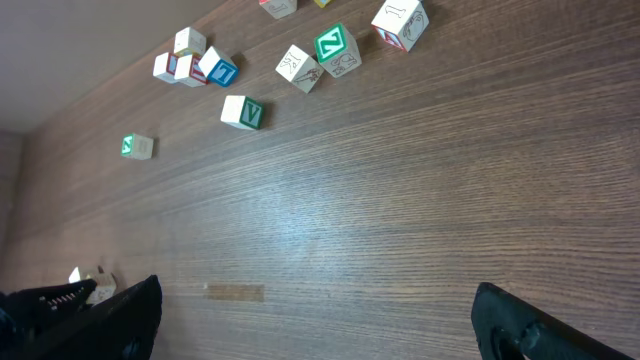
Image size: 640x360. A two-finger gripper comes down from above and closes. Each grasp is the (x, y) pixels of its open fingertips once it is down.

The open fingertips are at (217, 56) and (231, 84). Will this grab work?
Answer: Yes

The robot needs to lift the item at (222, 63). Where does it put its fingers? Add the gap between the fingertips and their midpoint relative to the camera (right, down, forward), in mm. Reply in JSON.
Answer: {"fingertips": [[212, 86], [236, 53]], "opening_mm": 52, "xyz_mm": [-114, -135, 400]}

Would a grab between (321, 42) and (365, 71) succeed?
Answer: Yes

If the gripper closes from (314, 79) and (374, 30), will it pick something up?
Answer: No

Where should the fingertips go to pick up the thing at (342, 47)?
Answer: [[336, 98], [347, 16]]

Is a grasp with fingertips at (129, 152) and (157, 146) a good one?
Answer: Yes

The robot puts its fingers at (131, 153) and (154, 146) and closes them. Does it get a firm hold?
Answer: Yes

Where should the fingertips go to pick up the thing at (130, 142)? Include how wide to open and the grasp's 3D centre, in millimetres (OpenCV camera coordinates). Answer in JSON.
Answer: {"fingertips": [[142, 170], [145, 128]], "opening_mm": 64, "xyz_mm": [-252, -44, 471]}

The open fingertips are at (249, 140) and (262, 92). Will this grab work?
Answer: Yes

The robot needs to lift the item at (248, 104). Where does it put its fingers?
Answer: [[243, 148], [250, 86]]

